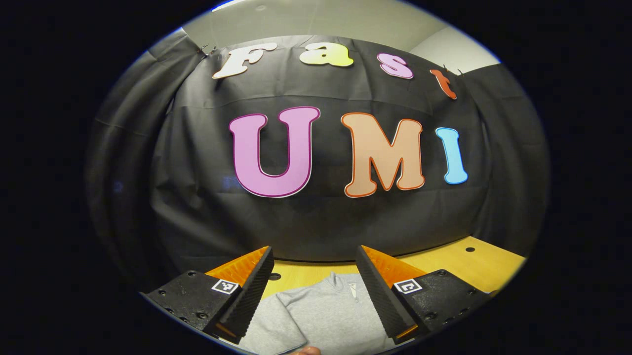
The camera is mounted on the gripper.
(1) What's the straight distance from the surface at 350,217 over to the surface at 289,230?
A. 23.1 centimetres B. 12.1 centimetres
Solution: A
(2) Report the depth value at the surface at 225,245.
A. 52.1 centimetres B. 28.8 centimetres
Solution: A
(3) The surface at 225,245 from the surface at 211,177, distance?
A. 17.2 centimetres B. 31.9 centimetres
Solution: B
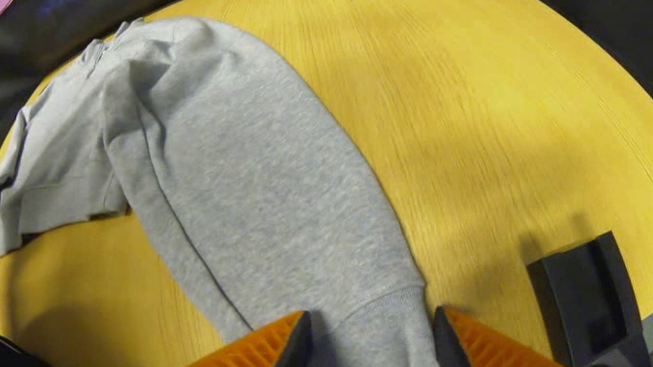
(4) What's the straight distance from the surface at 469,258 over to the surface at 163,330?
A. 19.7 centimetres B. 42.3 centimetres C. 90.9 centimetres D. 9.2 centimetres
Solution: A
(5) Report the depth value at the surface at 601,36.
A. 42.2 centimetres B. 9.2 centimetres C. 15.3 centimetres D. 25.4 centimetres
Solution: A
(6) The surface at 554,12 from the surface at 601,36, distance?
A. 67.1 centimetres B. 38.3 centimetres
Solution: B
